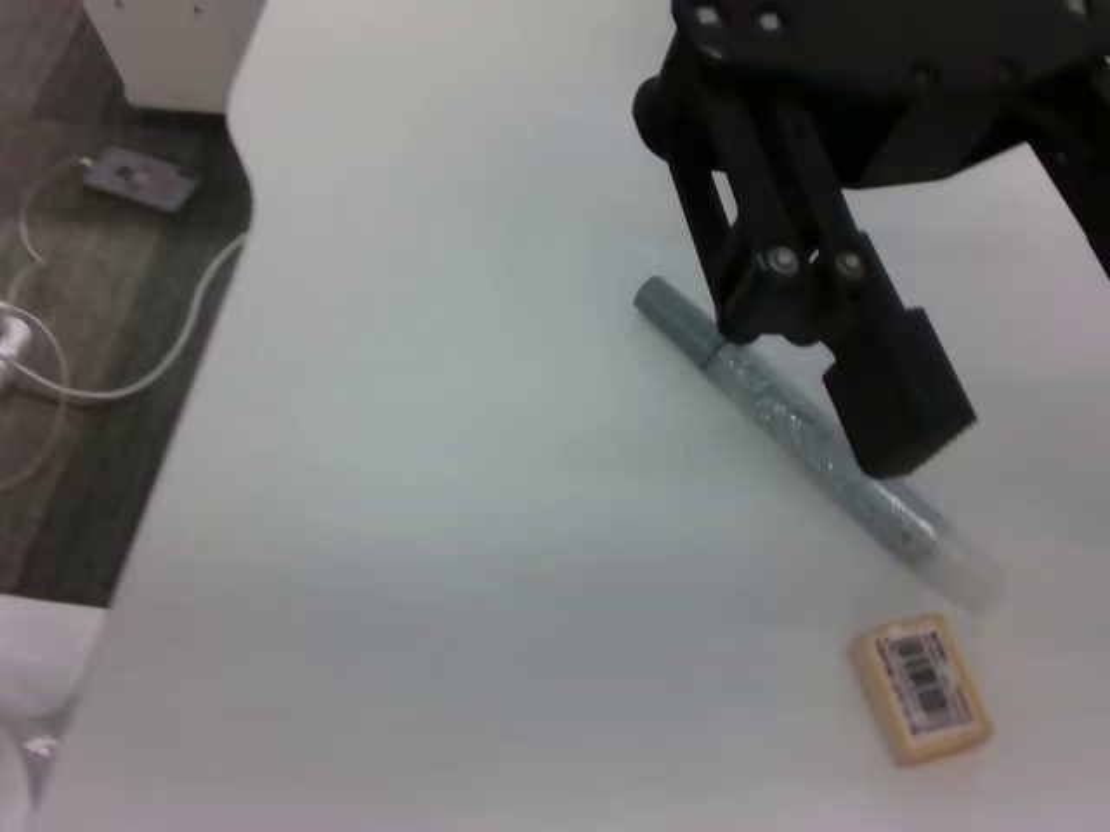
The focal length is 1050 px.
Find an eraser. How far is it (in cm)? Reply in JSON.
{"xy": [920, 689], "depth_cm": 25.6}
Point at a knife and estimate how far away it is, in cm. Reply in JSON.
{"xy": [798, 425], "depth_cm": 29.5}
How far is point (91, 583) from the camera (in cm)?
110.5
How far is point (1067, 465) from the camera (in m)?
0.299
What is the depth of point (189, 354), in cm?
124.0
